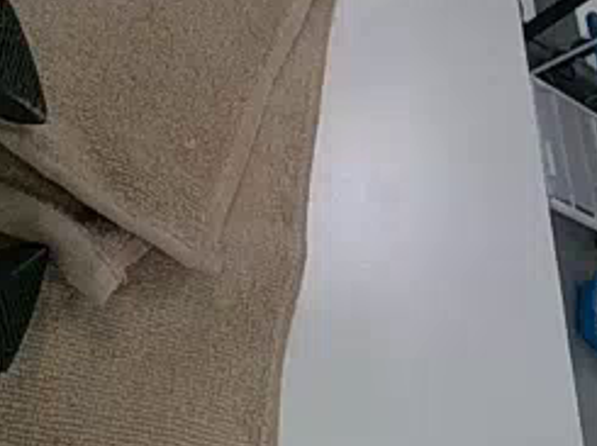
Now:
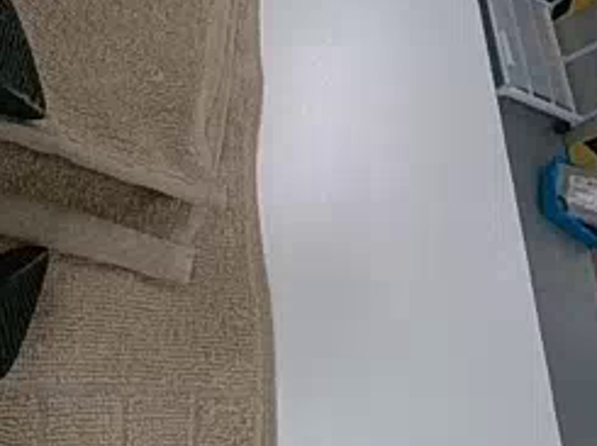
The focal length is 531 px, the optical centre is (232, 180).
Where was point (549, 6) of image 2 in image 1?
[596, 117]
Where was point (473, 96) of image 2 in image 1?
[535, 278]
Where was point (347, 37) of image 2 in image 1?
[405, 210]
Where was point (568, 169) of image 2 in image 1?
out of view
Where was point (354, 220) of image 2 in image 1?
[398, 433]
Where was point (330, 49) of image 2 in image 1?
[386, 224]
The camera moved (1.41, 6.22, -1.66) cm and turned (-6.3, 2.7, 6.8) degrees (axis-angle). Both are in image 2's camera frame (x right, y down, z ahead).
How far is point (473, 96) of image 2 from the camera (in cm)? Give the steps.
Match in image 1: (535, 278)
Lens distortion: small
Corrected for the turn = (535, 278) rotated by (6.3, -2.7, -6.8) degrees = (505, 183)
Parallax in y = 183 - 96 = 87 px
Pixels from centre = 183 - 180 = 3 px
Depth = (focal length * move down - pixels from centre * move ahead) / parallax = (531 * 6.22 - 3 * (-1.66)) / 87 = (3302.82 - (-4.98)) / 87 = 3307.8 / 87 = 38.0 cm
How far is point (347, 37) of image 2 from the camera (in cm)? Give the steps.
Match in image 1: (405, 210)
Lens distortion: small
Corrected for the turn = (405, 210) rotated by (6.3, -2.7, -6.8) degrees = (377, 133)
Parallax in y = 133 - 37 = 96 px
Pixels from centre = 133 - 180 = -47 px
Depth = (focal length * move down - pixels from centre * move ahead) / parallax = (531 * 6.22 - (-47) * (-1.66)) / 96 = (3302.82 - 78.02) / 96 = 3224.8 / 96 = 33.6 cm
